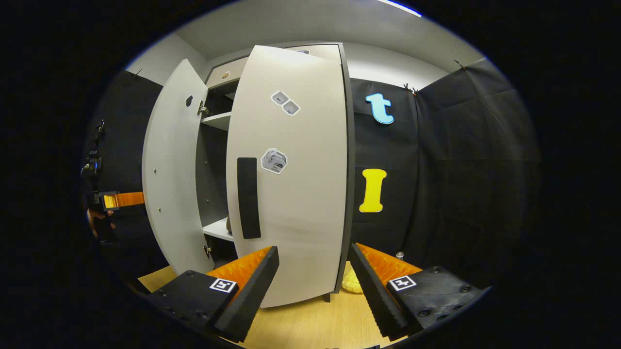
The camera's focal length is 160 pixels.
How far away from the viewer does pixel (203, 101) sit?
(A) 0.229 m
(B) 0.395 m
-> B
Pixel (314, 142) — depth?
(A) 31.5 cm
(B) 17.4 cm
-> A
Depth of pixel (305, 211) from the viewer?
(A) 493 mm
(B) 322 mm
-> B
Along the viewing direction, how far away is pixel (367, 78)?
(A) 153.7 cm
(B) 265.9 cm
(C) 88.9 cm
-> C
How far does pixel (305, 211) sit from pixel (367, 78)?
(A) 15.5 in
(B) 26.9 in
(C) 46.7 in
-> C
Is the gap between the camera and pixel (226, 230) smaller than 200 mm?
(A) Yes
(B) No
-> B
